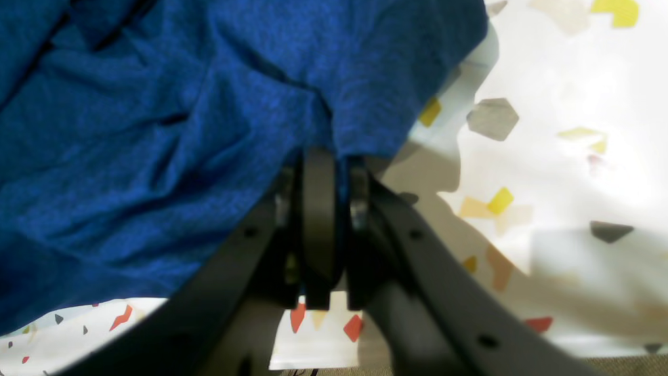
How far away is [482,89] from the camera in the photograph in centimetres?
12.4

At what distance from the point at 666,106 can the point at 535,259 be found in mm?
55

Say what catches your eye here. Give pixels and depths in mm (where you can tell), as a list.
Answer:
- table [608, 131]: 110 mm
- shirt [101, 131]

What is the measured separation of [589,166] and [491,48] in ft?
0.155

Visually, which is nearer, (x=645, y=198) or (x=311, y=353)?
(x=645, y=198)

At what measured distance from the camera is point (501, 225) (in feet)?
0.408

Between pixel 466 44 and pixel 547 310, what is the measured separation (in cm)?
8.9

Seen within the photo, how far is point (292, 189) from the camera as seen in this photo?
98 mm

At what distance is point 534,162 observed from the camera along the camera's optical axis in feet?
0.391

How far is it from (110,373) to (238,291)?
0.90 inches

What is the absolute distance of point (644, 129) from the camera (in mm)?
106

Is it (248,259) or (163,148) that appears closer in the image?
(248,259)

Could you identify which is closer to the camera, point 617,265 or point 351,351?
point 617,265

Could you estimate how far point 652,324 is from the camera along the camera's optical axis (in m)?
0.107

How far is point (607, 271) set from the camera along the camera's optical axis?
0.112 meters

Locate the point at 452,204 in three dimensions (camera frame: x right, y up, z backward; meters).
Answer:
(0.042, -0.006, -0.131)

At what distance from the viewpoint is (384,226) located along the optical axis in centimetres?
8.5

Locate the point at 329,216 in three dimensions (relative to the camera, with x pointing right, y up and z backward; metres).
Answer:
(-0.001, -0.007, -0.091)
